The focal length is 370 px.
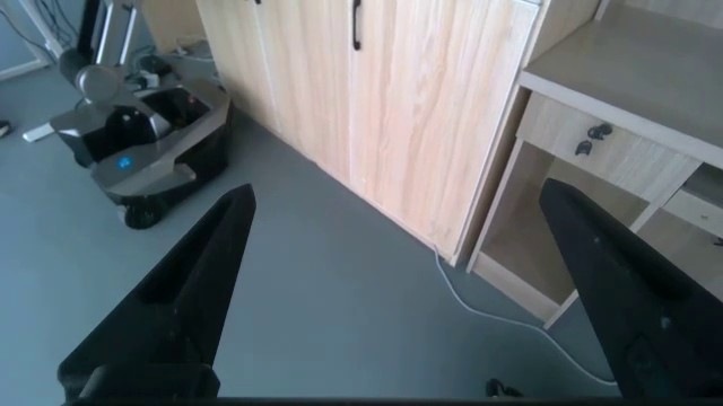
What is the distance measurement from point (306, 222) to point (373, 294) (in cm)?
33.7

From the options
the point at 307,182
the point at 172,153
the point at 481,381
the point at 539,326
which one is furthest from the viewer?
the point at 307,182

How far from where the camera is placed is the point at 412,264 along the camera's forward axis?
1147mm

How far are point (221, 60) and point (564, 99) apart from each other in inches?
48.03

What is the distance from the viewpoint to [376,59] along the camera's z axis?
34.34 inches

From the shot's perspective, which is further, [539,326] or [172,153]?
[172,153]

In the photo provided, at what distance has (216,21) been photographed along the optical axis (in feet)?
4.169

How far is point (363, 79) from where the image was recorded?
3.087 feet

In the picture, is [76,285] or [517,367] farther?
[76,285]

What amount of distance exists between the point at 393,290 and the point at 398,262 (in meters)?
0.096

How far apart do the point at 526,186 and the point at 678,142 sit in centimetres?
44.1

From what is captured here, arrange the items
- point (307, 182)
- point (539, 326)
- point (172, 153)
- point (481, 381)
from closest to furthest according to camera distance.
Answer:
1. point (481, 381)
2. point (539, 326)
3. point (172, 153)
4. point (307, 182)

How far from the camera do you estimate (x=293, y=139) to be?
4.421 feet

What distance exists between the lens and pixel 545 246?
1.060m

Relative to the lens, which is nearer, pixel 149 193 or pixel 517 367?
pixel 517 367

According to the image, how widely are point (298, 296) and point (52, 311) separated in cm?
68.3

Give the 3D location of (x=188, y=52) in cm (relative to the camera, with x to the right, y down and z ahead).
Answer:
(-86.0, -83.9, 183.7)

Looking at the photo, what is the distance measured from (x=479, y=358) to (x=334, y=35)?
910 mm

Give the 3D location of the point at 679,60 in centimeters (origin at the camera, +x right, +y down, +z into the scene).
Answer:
(59.1, -30.0, 68.6)

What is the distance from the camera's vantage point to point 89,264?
1.140 meters

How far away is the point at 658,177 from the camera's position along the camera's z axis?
2.045 feet

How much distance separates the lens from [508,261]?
3.405ft

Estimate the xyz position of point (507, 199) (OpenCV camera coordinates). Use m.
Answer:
(0.371, -0.052, 0.939)
